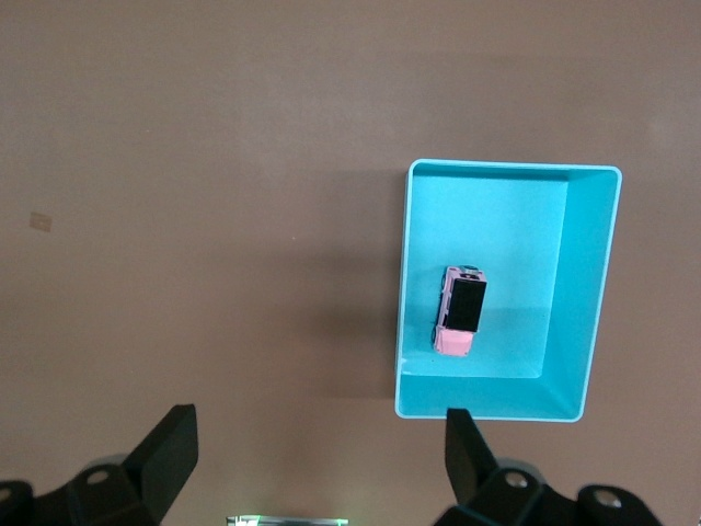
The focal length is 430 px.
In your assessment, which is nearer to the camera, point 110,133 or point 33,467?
point 110,133

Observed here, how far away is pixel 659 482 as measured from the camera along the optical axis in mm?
667

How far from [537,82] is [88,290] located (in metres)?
0.680

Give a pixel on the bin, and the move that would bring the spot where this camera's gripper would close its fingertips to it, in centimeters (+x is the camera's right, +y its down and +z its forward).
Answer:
[587,296], offset (30.2, -2.0, 36.0)

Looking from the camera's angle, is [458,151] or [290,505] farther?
[290,505]

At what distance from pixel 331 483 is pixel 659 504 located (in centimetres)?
52.8

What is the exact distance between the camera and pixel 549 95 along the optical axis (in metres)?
0.549

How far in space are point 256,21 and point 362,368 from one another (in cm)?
49.1

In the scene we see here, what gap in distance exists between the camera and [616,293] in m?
0.603

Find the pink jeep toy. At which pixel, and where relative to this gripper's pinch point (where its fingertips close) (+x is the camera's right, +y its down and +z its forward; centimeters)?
(460, 310), offset (15.0, 0.0, 38.7)

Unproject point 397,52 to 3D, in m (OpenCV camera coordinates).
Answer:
(0.056, -0.272, 0.539)

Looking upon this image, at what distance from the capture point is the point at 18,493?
105mm

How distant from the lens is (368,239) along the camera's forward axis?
59.0 cm

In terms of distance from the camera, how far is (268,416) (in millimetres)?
646

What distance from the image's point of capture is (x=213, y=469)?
2.182 ft

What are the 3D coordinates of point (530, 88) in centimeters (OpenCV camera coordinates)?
(23.1, -23.0, 54.7)

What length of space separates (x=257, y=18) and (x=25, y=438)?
0.712 meters

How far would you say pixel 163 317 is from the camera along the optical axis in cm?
61.3

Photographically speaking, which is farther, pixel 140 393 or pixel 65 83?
pixel 140 393
